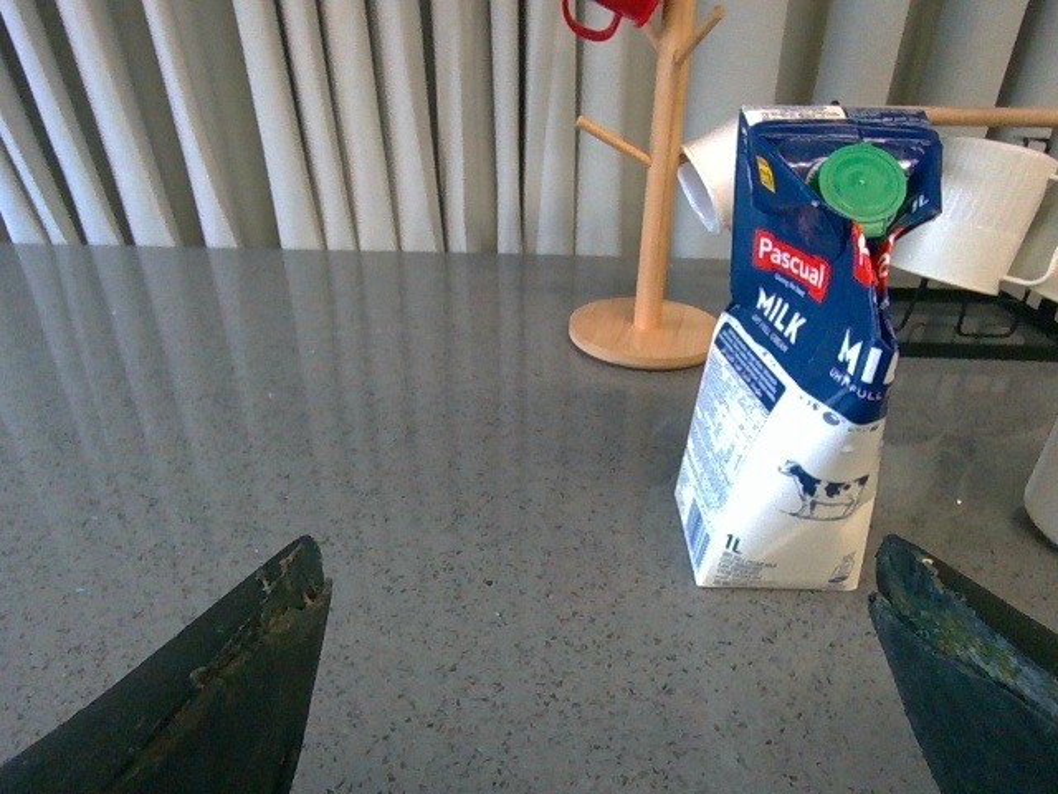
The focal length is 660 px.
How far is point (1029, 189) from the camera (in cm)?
44.2
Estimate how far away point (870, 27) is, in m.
0.610
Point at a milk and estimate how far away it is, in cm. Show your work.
Location: (802, 349)
Opposite edges: (768, 587), (849, 110)
Span in pixels = sqrt((849 - 768)^2 + (587 - 110)^2) = 484 px
Actual span ≈ 19.6 cm
Depth = focal length * actual span / span in pixels = 660 * 19.6 / 484 = 26.7 cm
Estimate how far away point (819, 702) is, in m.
0.248
